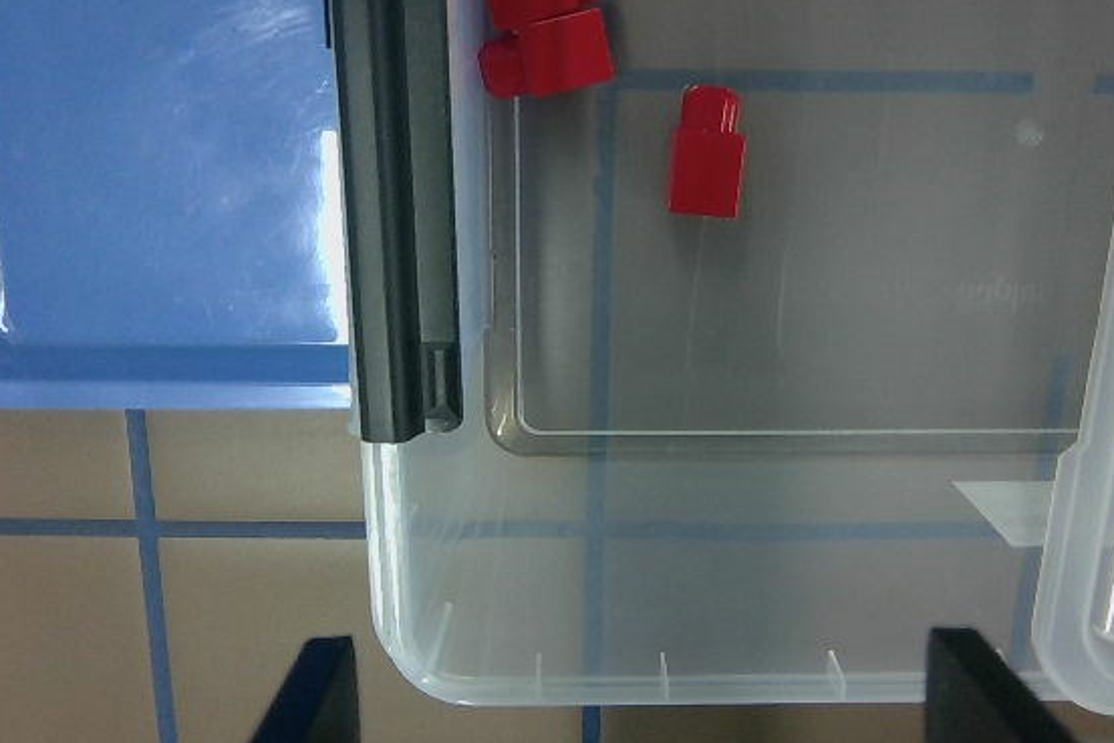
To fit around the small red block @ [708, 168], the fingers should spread 32 millimetres.
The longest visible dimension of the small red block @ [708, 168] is 57 millimetres.
